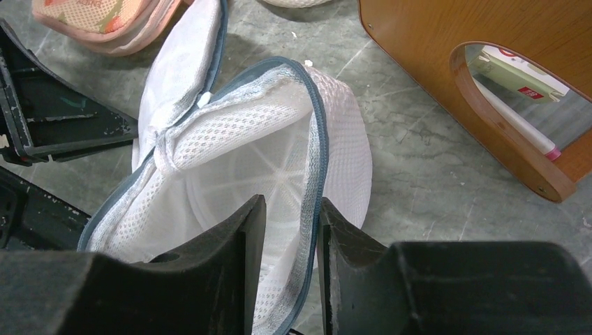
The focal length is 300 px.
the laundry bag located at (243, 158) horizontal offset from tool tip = 0.041 m to the left
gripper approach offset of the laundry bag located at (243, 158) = 0.077 m
